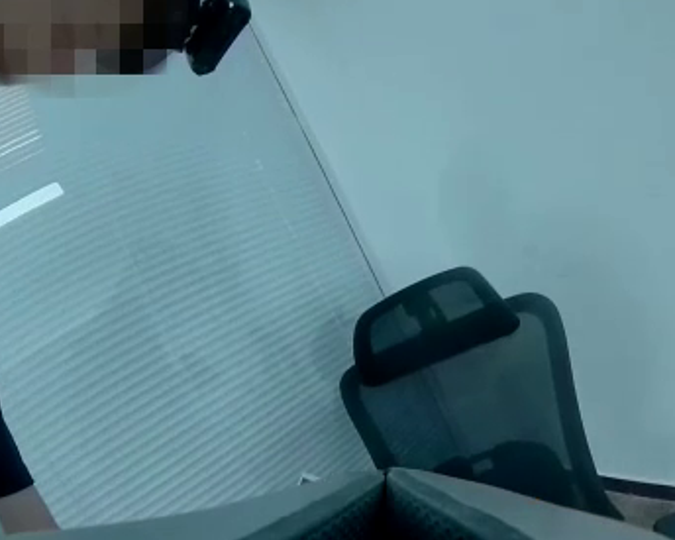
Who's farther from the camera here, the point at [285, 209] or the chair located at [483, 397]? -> Looking at the point at [285, 209] and the chair located at [483, 397], the one further back is the point at [285, 209].
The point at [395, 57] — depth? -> In this image, the depth of the point at [395, 57] is roughly 29.2 in.
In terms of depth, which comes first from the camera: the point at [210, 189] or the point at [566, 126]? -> Looking at the point at [210, 189] and the point at [566, 126], what sits nearer the lens is the point at [566, 126].
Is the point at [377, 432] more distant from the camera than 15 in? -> Yes.
